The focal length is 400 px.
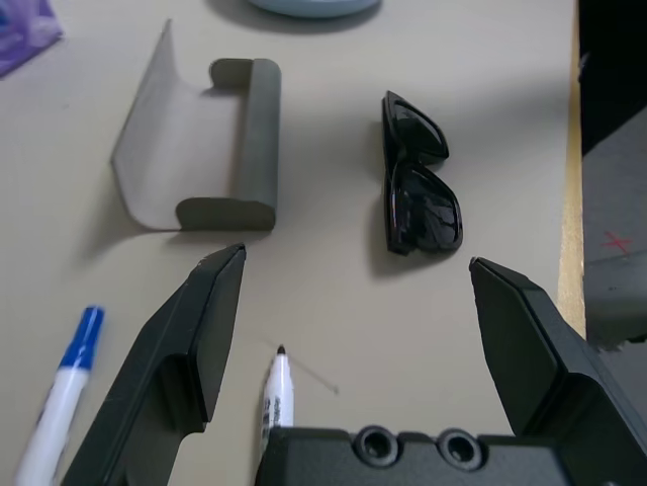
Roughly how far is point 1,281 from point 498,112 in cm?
37.9

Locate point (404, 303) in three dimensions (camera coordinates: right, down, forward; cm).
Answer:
(4.7, 3.3, 22.7)

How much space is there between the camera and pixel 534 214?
0.900ft

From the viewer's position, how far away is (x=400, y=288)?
0.233 metres

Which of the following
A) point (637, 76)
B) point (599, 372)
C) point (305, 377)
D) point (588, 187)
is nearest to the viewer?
point (599, 372)

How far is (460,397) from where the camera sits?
0.646ft

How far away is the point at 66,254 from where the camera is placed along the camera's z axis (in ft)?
0.762

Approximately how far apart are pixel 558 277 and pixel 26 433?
29.3 cm

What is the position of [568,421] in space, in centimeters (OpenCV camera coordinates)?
(5.0, 3.6, 8.0)

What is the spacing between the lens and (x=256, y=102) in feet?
0.937

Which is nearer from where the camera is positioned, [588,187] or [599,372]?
[599,372]

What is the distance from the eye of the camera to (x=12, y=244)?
0.234m

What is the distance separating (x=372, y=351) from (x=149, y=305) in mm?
123

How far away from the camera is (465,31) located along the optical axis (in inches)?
16.83

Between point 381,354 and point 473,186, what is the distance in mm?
150

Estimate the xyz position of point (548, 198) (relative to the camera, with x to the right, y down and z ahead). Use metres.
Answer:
(0.162, -0.034, 0.284)

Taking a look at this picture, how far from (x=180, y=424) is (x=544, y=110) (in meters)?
0.381

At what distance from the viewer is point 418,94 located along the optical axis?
13.85 inches

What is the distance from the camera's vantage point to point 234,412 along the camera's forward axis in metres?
0.187

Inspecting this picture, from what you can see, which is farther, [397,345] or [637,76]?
[637,76]

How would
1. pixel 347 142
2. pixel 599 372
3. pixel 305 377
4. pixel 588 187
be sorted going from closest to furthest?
pixel 599 372 < pixel 305 377 < pixel 347 142 < pixel 588 187

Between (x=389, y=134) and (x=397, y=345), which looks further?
(x=389, y=134)
